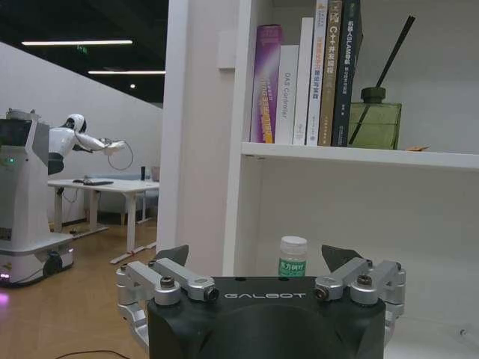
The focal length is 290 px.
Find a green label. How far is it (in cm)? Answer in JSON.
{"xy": [291, 268], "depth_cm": 43.2}
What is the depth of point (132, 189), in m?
3.02
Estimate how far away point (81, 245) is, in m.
3.28
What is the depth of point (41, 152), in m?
2.30
